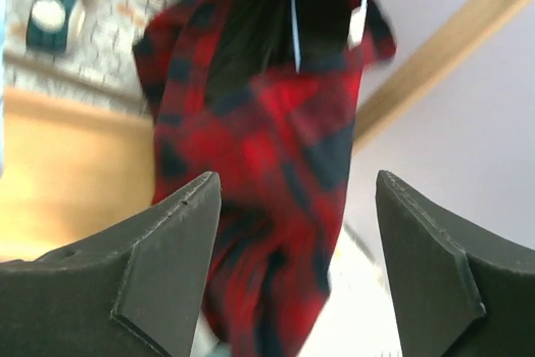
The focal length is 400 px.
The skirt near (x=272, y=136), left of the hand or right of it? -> left
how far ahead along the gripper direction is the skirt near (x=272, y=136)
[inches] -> 5 inches
